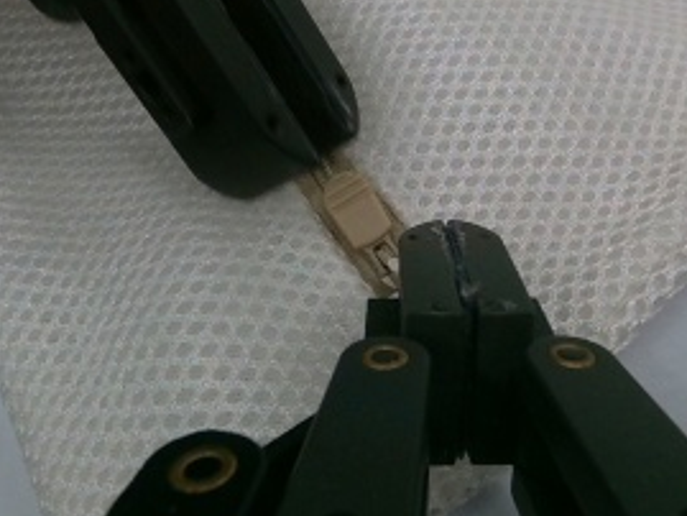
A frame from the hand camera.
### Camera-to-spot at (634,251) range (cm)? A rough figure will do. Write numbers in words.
nine centimetres

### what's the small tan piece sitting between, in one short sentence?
It's between the two black grippers.

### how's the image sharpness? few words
a bit soft, low-res

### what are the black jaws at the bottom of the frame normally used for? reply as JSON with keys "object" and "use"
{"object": "gripper jaws", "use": "grasping and holding objects"}

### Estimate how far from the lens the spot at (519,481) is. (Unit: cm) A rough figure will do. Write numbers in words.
seven centimetres

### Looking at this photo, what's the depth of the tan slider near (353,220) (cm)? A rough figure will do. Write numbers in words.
ten centimetres

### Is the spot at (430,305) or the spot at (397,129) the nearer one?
the spot at (430,305)

